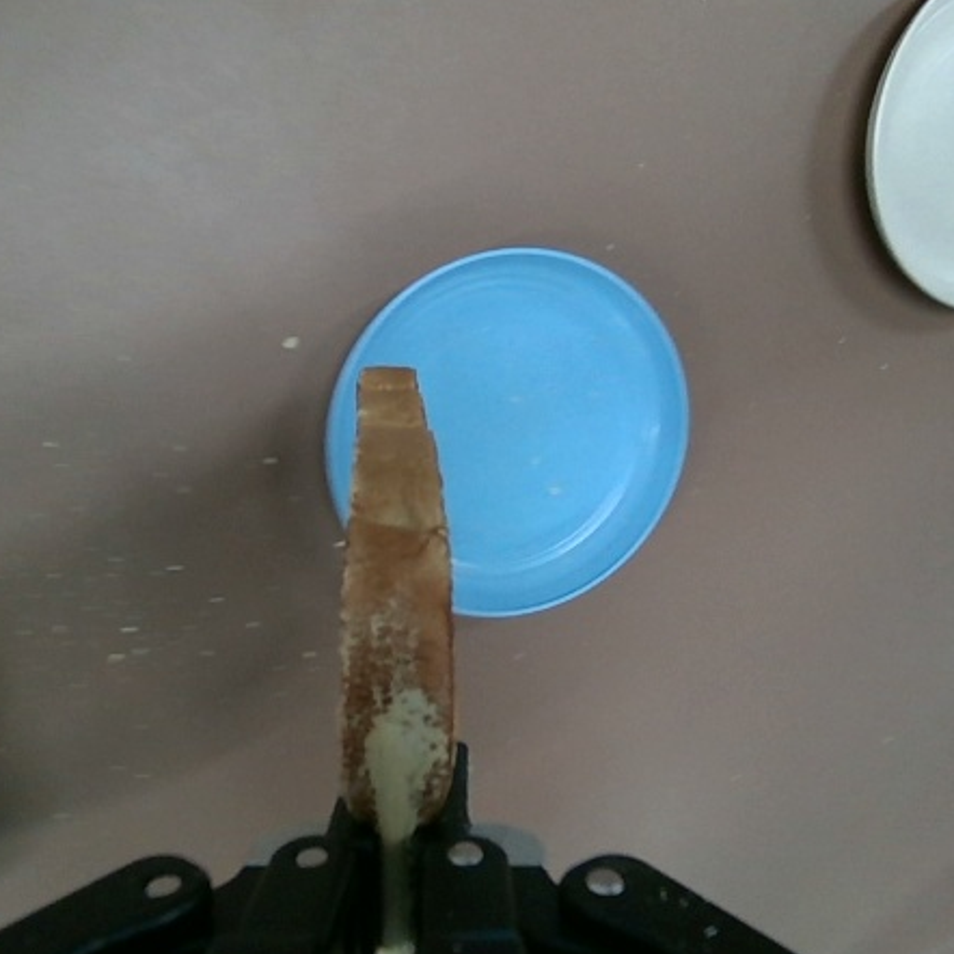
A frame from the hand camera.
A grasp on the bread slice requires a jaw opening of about sixteen millimetres.
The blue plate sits four hundred fifty-six millimetres from the camera.
